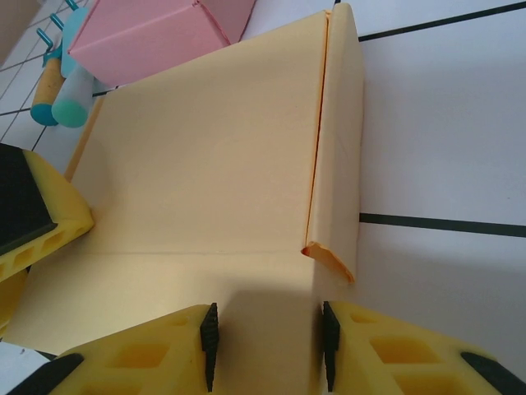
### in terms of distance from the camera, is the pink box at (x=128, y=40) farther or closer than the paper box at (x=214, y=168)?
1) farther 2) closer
1

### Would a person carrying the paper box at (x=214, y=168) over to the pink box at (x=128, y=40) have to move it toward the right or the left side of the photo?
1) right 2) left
2

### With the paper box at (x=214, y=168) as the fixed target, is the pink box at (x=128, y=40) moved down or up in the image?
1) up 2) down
2

